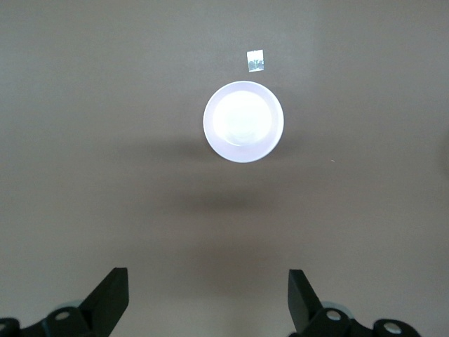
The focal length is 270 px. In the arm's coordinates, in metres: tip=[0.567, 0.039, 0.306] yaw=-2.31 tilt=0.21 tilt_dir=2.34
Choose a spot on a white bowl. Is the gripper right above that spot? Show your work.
White bowl: pixel (243, 116)
Where the gripper would land: (222, 157)
Gap right in the picture ≈ 0.035 m
Gap up in the picture ≈ 0.064 m
Picture right, in the arm's axes = (cos(yaw), sin(yaw)) = (cos(-2.31), sin(-2.31)) = (-0.674, -0.739)
Picture up, in the arm's axes = (-sin(yaw), cos(yaw)) = (0.739, -0.674)
Move = gap right · picture right + gap up · picture up = 0.035 · (-0.674, -0.739) + 0.064 · (0.739, -0.674) = (0.024, -0.069) m
Target = tip + move = (0.567, 0.039) + (0.024, -0.069) = (0.591, -0.030) m
Distance to move = √(0.024² + (-0.069)²) = 0.073 m
Lined up (within 0.02 m)? 0.073 ≥ 0.02, so no
